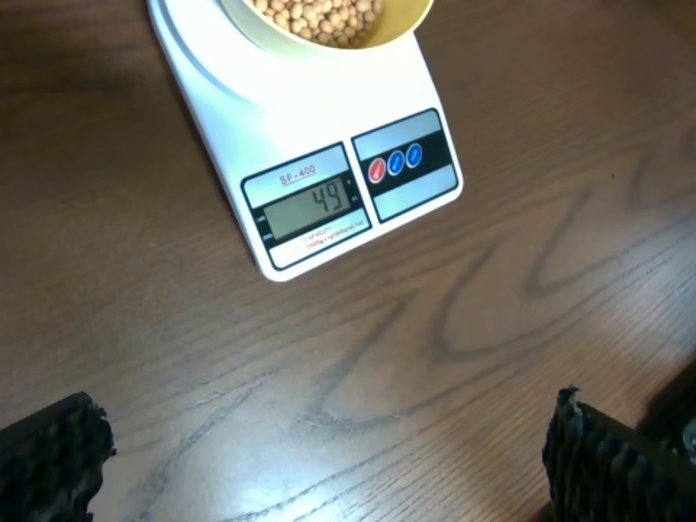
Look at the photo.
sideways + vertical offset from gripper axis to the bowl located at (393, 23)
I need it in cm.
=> Right 3.2 cm, up 7.6 cm.
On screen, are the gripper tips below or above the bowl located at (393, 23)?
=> Below.
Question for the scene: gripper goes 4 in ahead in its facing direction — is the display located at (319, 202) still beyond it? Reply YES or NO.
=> YES.
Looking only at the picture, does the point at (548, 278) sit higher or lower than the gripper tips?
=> Higher.
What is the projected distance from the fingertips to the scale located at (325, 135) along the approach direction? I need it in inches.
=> 8.2 in.
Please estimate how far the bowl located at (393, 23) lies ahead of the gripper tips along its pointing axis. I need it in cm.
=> 20.3 cm.
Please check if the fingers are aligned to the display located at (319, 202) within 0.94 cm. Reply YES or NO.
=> NO.
